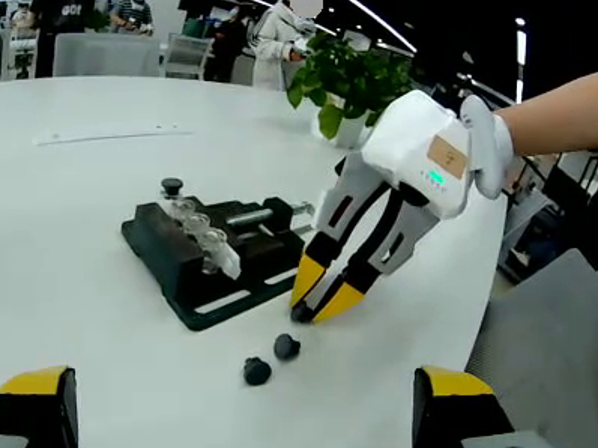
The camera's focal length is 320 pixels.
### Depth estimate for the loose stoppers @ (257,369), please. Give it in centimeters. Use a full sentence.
The range from the camera to the loose stoppers @ (257,369) is 19 centimeters.

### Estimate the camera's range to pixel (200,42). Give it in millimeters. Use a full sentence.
Pixel (200,42) lies at roughly 2765 millimeters from the camera.

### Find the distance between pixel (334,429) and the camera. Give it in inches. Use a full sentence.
Along the camera's viewing axis, pixel (334,429) is 7 inches out.

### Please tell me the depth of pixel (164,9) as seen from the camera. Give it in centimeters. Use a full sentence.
From the lens, pixel (164,9) is about 396 centimeters away.

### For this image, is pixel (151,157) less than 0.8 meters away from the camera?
yes

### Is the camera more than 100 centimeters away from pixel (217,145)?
no

